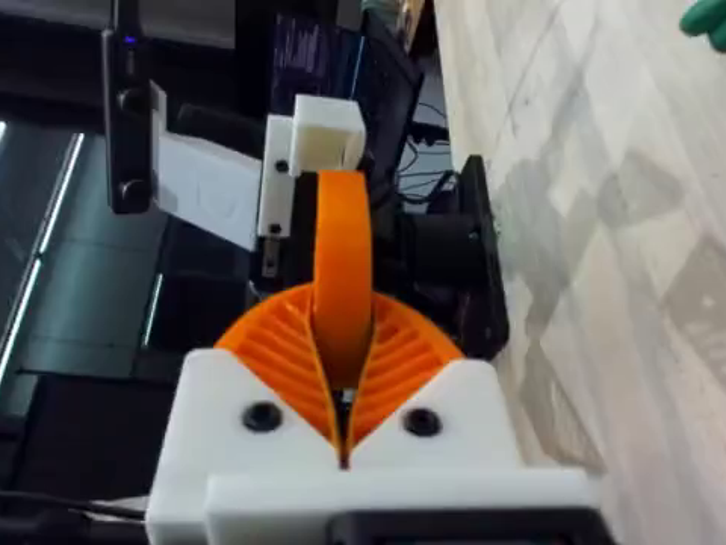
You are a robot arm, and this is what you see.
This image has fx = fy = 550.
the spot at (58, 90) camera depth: 297.7 cm
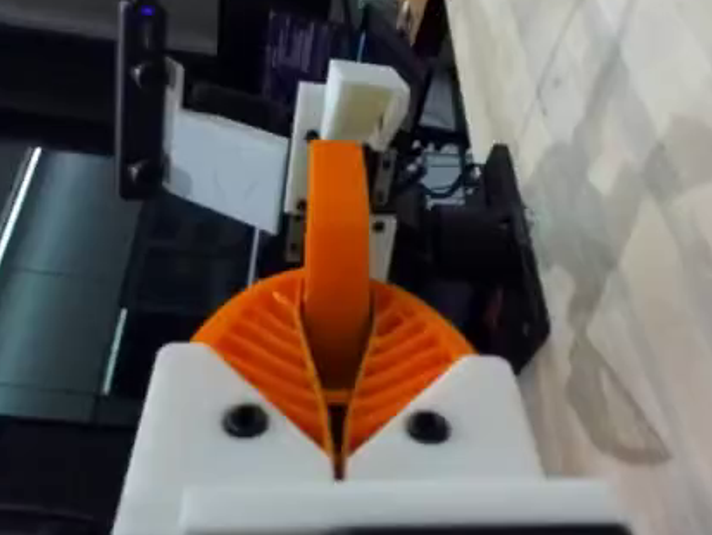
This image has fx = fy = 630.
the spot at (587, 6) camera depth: 45.0 cm
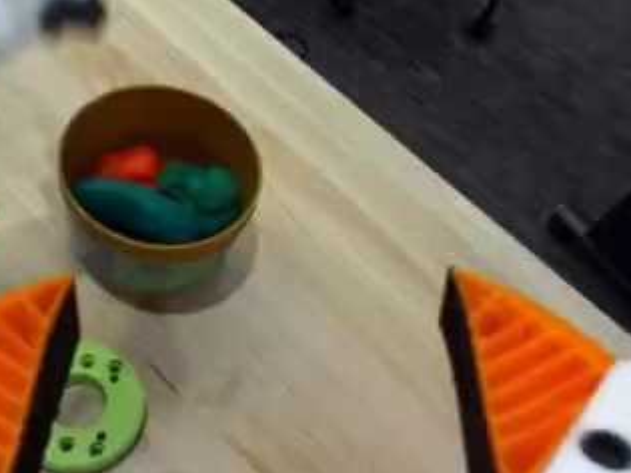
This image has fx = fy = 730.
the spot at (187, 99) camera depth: 53.3 cm
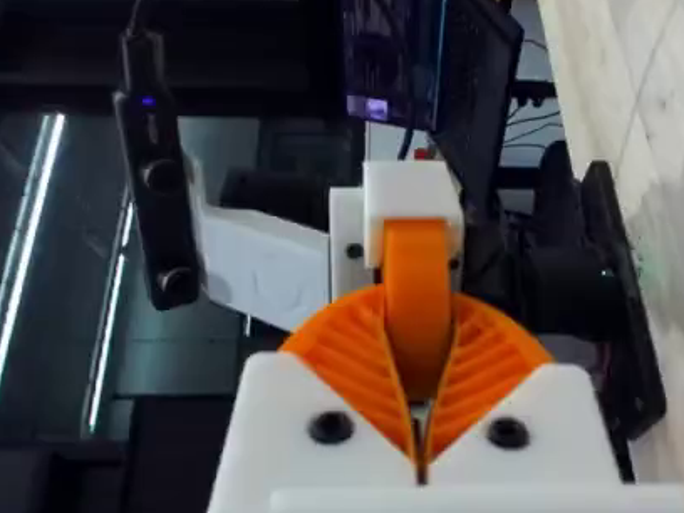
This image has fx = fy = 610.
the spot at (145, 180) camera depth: 33.4 cm
